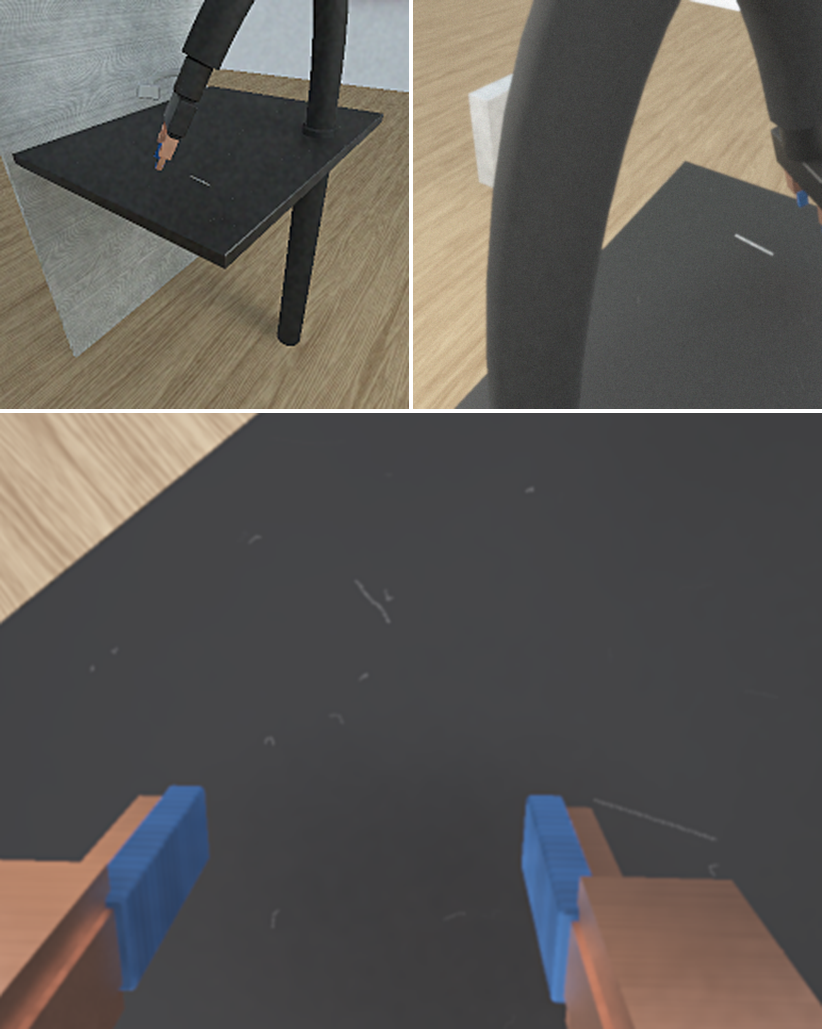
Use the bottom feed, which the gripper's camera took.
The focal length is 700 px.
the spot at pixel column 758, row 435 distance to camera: 6.9 inches
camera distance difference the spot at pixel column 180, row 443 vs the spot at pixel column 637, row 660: 36.7 inches
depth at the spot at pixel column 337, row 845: 6.7 inches
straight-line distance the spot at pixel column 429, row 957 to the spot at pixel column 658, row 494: 5.0 inches
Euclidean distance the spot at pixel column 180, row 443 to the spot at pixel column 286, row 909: 43.6 inches
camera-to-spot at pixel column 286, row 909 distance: 6.7 inches
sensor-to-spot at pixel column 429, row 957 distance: 6.5 inches
